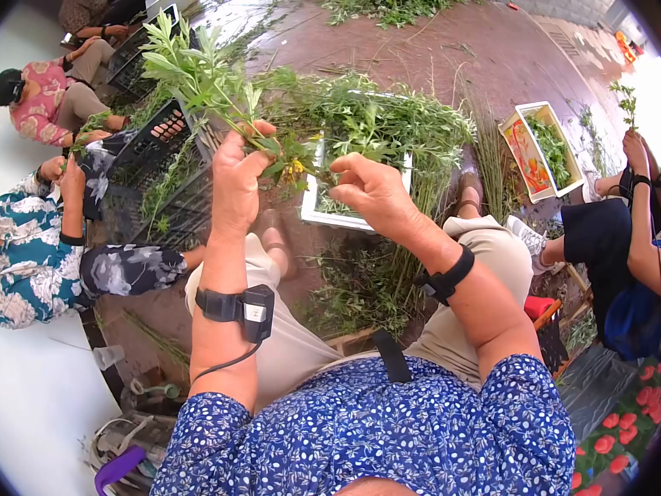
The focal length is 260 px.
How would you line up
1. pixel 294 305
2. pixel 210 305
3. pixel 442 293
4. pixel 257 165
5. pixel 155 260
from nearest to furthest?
1. pixel 257 165
2. pixel 210 305
3. pixel 442 293
4. pixel 155 260
5. pixel 294 305

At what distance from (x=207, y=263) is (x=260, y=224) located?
51.0 cm

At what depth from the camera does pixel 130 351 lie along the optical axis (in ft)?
2.721

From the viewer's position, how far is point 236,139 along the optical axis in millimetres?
247

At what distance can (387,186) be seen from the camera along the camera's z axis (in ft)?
0.917

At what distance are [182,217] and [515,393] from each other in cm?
89.3

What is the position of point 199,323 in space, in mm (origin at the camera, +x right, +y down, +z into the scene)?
(-167, 98, 285)

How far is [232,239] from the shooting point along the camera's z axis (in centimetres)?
27.6

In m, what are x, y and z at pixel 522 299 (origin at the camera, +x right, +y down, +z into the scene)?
(0.298, 0.079, 0.305)

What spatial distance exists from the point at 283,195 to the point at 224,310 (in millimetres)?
589

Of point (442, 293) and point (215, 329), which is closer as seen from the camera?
point (215, 329)

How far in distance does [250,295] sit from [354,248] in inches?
20.59

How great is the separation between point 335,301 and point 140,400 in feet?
3.219

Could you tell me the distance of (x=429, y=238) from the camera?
0.937 feet

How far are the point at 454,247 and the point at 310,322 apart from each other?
597 millimetres

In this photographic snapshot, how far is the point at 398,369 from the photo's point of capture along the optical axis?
32.5cm

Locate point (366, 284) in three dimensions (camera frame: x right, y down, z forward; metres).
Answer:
(0.105, 0.106, 0.737)

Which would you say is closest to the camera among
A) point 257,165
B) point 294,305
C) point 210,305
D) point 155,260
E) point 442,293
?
point 257,165

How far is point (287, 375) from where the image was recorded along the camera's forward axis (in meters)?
0.357

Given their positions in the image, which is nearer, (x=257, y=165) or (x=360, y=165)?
(x=257, y=165)

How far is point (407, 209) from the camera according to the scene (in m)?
0.289

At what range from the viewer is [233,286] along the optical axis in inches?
11.46
